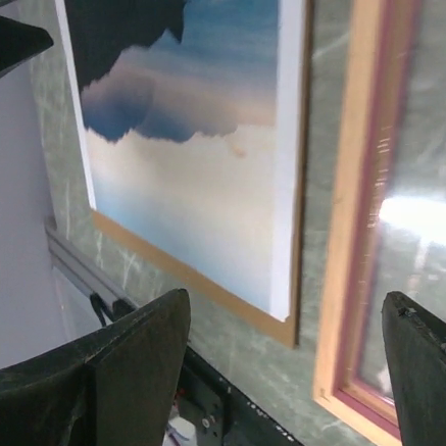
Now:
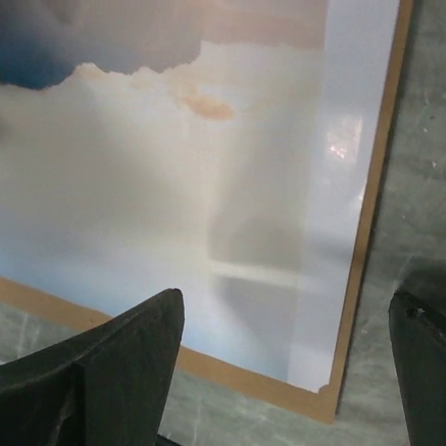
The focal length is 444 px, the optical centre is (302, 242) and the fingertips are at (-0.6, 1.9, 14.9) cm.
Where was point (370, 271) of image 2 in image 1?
[305, 243]
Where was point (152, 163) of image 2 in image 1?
[218, 179]
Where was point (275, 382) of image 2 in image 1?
[267, 317]
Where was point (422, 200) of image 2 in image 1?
[321, 201]
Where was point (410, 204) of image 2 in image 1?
[318, 203]
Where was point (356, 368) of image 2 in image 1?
[304, 308]
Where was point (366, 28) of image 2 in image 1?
[291, 120]
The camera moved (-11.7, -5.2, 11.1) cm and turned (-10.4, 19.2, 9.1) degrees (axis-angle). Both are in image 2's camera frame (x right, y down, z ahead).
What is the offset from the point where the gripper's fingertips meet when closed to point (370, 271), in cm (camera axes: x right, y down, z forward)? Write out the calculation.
In image 1: (305, 243)
Lens distortion: small
Corrected for the turn = (305, 243) rotated by (10.4, -19.2, -9.1) degrees = (143, 171)
Disparity in x = 143 - 370 = -227 px
Pixels from centre = 143 - 302 = -159 px
Depth = (focal length × move right - pixels from centre × move ahead) / disparity = (444 × (-11.7) - (-159) × 11.1) / (-227) = (-5194.8 - (-1764.9)) / (-227) = -3429.9 / (-227) = 15.1 cm
Right of the camera = (x - centre x) × depth / focal length = (370 - 302) × 15.1 / 444 = 2.3 cm
Down from the camera = (y - centre y) × depth / focal length = (271 - 242) × 15.1 / 444 = 1.0 cm
Offset = (right, down, depth) - fingertips = (2.3, 1.0, 15.1) - (-0.6, 1.9, 14.9) = (2.9, -0.9, 0.2) cm
Between the fingers? maybe
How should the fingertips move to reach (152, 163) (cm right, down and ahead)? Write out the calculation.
In image 1: (218, 179)
Lens distortion: small
Corrected for the turn = (218, 179) rotated by (10.4, -19.2, -9.1) degrees = (20, 108)
Disparity in x = 20 - 152 = -132 px
Pixels from centre = 20 - 302 = -282 px
Depth = (focal length × move right - pixels from centre × move ahead) / disparity = (444 × (-11.7) - (-282) × 11.1) / (-132) = (-5194.8 - (-3130.2)) / (-132) = -2064.6 / (-132) = 15.6 cm
Right of the camera = (x - centre x) × depth / focal length = (152 - 302) × 15.6 / 444 = -5.3 cm
Down from the camera = (y - centre y) × depth / focal length = (163 - 242) × 15.6 / 444 = -2.8 cm
Offset = (right, down, depth) - fingertips = (-5.3, -2.8, 15.6) - (-0.6, 1.9, 14.9) = (-4.7, -4.7, 0.7) cm
Between the fingers? no
